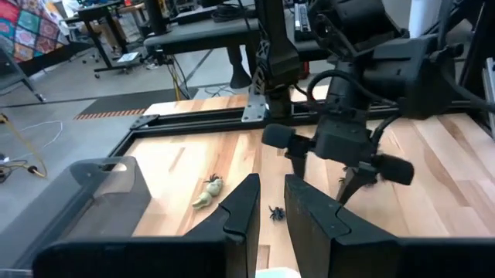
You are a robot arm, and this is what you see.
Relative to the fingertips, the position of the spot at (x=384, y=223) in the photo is lower.
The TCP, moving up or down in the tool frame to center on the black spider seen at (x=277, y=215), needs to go 6.9 inches down.
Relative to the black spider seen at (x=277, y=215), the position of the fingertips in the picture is higher.
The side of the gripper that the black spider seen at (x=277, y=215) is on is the right.
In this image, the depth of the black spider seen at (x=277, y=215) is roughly 14.6 inches.
